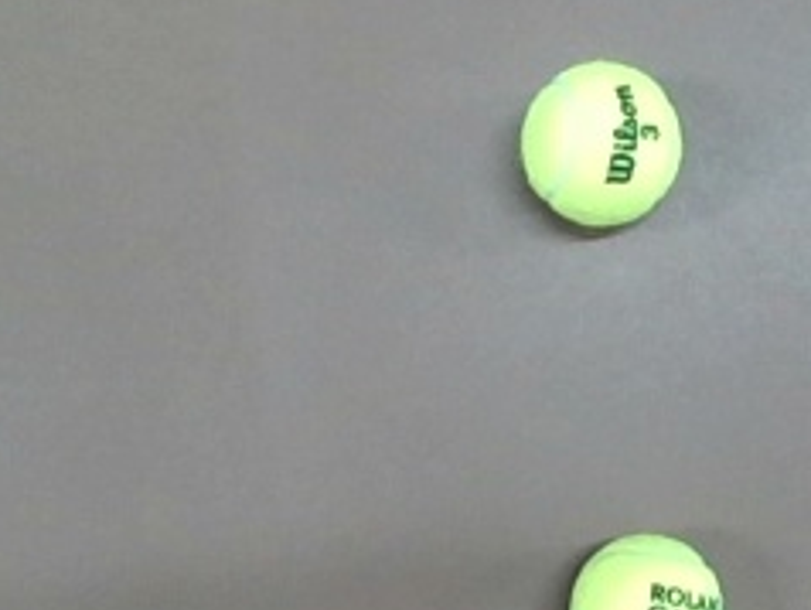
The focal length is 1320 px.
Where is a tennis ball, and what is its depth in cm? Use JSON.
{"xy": [604, 131], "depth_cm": 53.9}
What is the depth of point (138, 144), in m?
0.591
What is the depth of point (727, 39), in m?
0.590
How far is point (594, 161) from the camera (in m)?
0.543
